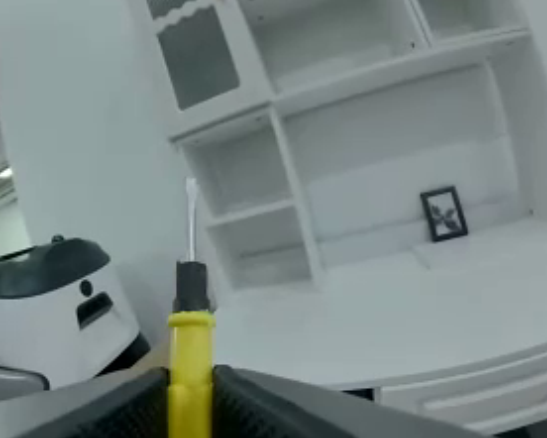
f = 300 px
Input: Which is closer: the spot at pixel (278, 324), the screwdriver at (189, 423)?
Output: The screwdriver at (189, 423)
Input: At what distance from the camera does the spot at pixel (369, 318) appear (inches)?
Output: 24.5 in
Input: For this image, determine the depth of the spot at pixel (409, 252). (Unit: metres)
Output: 0.933 m
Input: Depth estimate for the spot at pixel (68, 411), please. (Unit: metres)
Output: 0.059 m
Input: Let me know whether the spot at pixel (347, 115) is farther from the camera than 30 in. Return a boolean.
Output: True
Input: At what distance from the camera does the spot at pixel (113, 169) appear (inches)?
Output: 44.3 in
